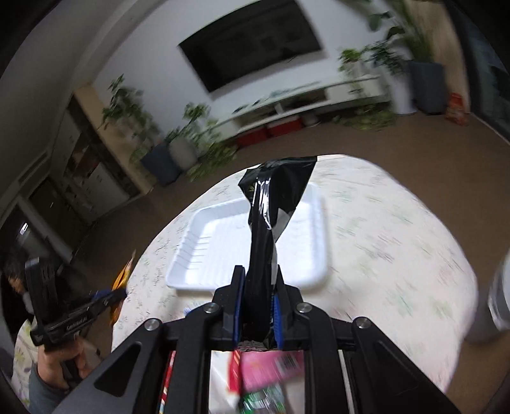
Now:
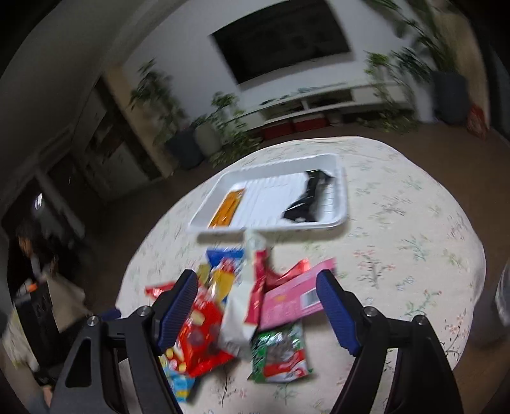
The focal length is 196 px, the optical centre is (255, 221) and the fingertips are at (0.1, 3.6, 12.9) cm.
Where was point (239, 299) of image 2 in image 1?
[219, 370]
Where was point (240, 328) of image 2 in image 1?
[224, 397]
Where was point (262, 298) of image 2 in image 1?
[240, 366]
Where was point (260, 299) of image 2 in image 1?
[238, 368]
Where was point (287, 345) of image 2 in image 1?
[271, 410]
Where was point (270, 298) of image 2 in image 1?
[247, 365]
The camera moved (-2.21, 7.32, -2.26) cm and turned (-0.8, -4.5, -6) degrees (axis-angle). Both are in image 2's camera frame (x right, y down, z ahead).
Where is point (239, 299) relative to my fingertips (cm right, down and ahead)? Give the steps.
Match in image 1: (219, 370)
Lens distortion: too large to triangulate
Depth by eye ≈ 19.9 cm
Right of the camera ≈ -1.8 cm
Down from the camera ≈ 8.4 cm
Offset = (right, down, depth) − fingertips = (-1.8, 8.4, 19.9) − (0.1, 3.6, 12.9) = (-1.9, 4.8, 7.0) cm
Is that point where the fingertips would close? no
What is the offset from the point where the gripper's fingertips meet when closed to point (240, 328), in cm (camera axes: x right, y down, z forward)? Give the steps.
Match in image 1: (224, 397)
Lens distortion: too large to triangulate
Depth by eye ≈ 17.1 cm
Right of the camera ≈ -1.5 cm
Down from the camera ≈ 10.5 cm
Offset = (right, down, depth) − fingertips = (-1.5, 10.5, 17.1) − (0.1, 3.6, 12.9) = (-1.6, 6.9, 4.2) cm
Is that point where the fingertips would close? no
